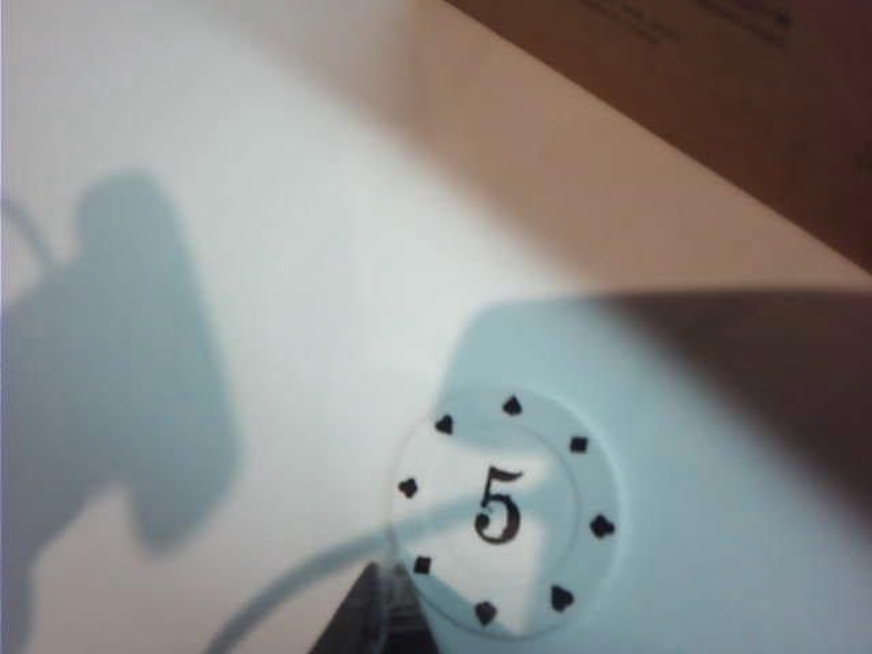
What's the along-axis gap between the gripper tips and the white chip seen at (507, 521), in inches?
-> 0.3 inches
Relative to where the hand is now, is the white chip seen at (507, 521) left or right?
Options: left | right
-> right
